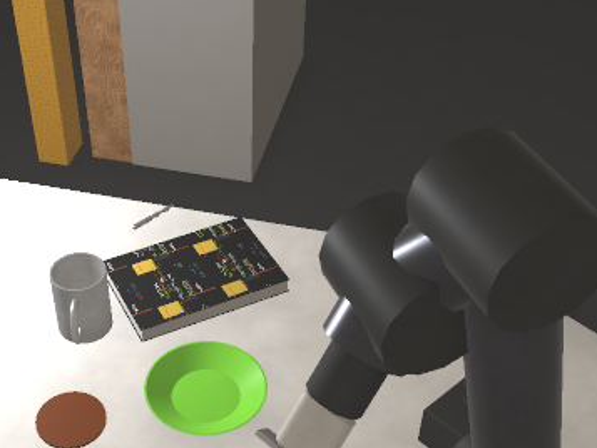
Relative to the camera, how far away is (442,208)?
30.32 inches

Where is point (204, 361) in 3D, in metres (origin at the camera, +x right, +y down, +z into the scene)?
(-0.127, 0.187, 1.337)

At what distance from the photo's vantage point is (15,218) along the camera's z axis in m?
1.566

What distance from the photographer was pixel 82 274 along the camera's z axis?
1.381 m

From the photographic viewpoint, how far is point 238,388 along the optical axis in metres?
1.310

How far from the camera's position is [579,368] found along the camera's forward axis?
4.503ft

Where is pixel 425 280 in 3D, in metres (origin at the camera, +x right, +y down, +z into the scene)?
(0.099, 0.045, 0.804)

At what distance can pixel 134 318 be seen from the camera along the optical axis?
137.3 cm

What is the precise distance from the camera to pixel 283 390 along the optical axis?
1.318 m

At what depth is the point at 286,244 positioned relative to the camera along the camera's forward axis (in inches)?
60.64

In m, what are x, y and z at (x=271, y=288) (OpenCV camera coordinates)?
(-0.039, 0.093, 1.441)

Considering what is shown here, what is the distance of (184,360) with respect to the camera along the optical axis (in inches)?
52.46
